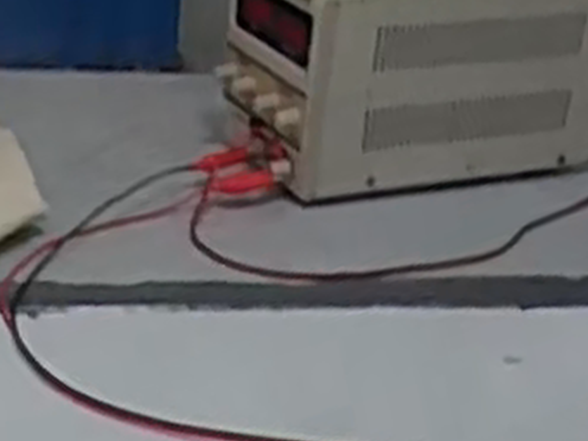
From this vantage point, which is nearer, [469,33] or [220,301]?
[220,301]

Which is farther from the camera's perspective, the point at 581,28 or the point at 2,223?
the point at 581,28

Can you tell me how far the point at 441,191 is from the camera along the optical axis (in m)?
1.005

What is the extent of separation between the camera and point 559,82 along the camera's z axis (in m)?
1.007

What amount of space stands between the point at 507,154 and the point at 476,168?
2.9cm

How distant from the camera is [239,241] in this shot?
91.1 cm

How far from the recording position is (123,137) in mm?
1045

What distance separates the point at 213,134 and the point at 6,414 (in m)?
0.433

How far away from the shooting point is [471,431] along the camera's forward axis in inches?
28.28

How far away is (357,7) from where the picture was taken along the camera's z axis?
34.70 inches

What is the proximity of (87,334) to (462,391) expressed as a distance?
205 millimetres

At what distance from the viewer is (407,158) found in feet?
3.159

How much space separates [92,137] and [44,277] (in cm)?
28.4

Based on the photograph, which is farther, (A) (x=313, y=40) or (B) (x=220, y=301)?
(A) (x=313, y=40)

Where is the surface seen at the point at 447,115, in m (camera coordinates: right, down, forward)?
(0.109, -0.075, 0.968)

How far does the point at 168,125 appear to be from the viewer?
3.494 ft

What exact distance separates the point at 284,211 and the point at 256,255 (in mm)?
36

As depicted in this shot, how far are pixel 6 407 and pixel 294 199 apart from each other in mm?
333

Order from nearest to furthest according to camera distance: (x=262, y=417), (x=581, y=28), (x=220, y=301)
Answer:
(x=262, y=417), (x=220, y=301), (x=581, y=28)

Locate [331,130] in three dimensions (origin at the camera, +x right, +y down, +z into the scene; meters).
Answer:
(0.025, -0.061, 0.917)

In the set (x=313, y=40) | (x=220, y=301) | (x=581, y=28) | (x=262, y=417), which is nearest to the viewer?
(x=262, y=417)

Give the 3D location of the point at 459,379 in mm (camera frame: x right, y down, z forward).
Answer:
(89, 86, 728)

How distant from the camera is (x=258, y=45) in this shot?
0.938m
